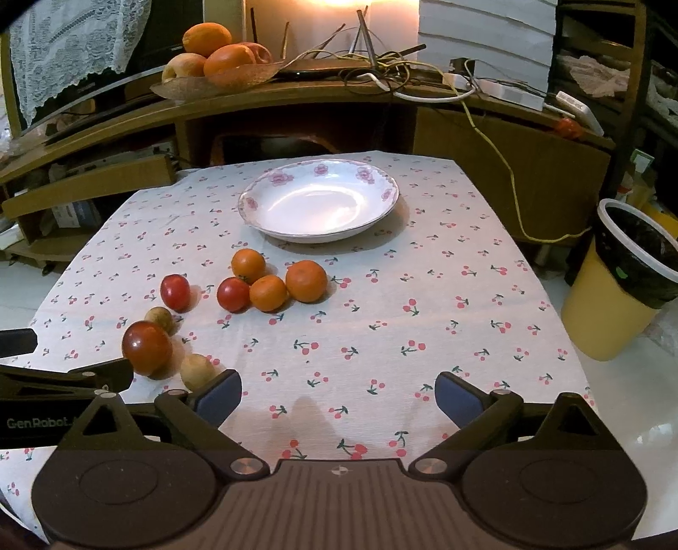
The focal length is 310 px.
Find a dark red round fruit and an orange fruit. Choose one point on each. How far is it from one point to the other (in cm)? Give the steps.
Dark red round fruit: pixel (234, 291), depth: about 25.3 cm
Orange fruit: pixel (304, 279), depth: about 25.5 cm
Offset across the image: about 6.1 cm
Depth offset = 25.5 - 25.3 = 0.2 cm
Straight-line distance = sqrt(offset across the image^2 + depth offset^2) = sqrt(6.1^2 + 0.2^2) = 6.1 cm
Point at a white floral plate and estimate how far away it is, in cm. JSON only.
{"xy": [323, 199], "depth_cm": 37.8}
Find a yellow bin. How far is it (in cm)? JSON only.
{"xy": [601, 317], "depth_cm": 46.8}
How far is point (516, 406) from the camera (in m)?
0.076
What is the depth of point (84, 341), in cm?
23.0
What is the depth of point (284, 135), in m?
0.504
